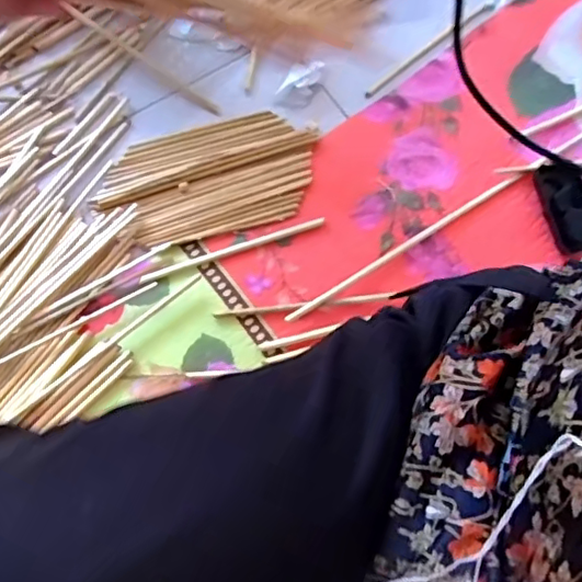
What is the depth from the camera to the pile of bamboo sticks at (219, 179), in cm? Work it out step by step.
Opposite edges: (93, 202), (315, 146)
Actual size across the view ≈ 28.2 cm
Size in the image = sqrt((315 - 93)^2 + (202 - 146)^2) = 229 px
Focal length ≈ 640 px
Depth = focal length * actual size / size in the image = 640 * 28.2 / 229 = 78.8 cm
